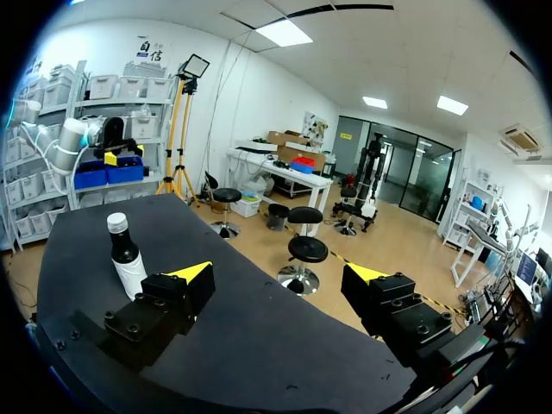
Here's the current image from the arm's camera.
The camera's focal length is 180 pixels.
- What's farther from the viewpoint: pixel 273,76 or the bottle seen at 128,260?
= pixel 273,76
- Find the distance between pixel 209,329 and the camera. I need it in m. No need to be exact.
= 0.3
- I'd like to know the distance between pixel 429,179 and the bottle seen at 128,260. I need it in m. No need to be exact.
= 6.0
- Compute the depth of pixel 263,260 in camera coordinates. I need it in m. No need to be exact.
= 1.7
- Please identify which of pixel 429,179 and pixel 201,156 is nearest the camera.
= pixel 201,156
